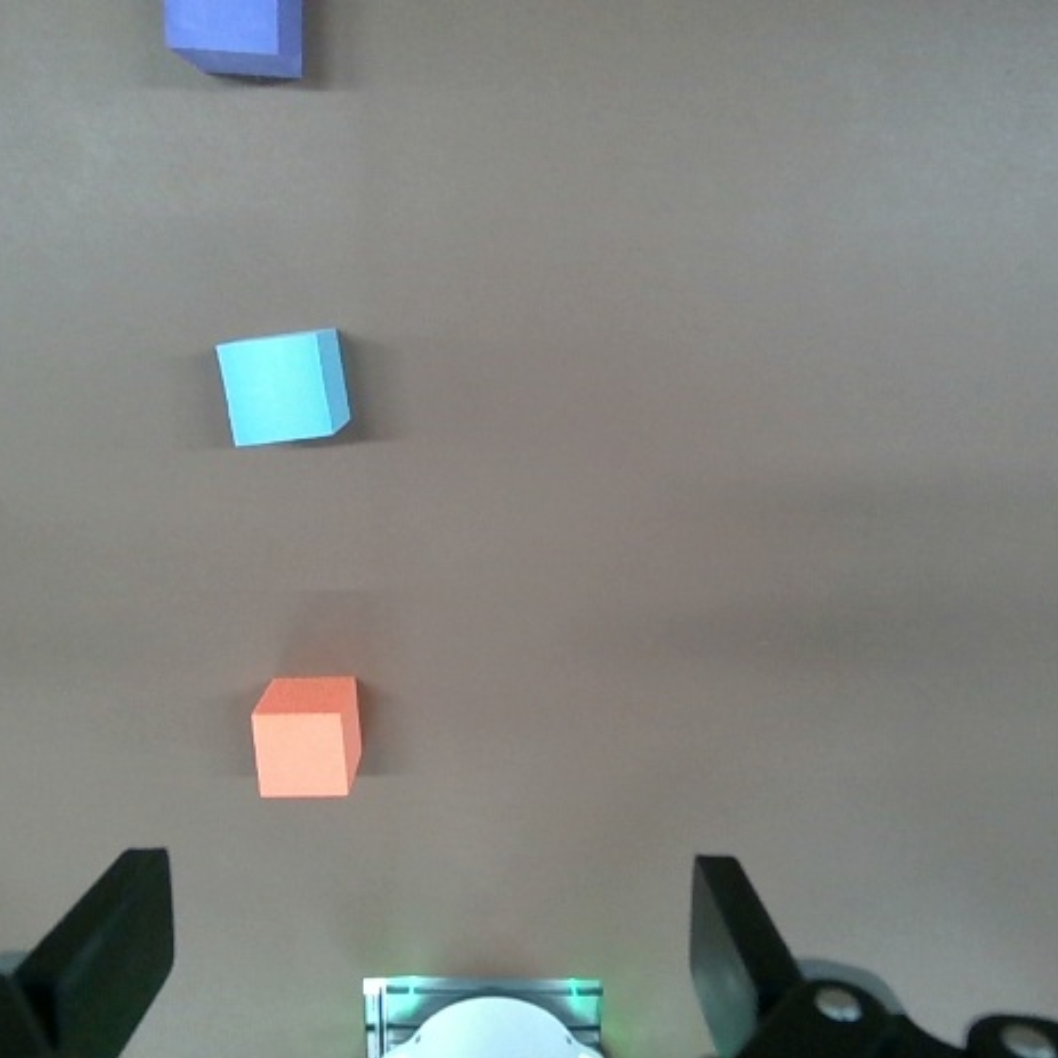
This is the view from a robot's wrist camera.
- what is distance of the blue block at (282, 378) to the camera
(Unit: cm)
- Approximately 51.6 cm.
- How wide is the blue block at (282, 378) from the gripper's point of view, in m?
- It's about 0.069 m across.
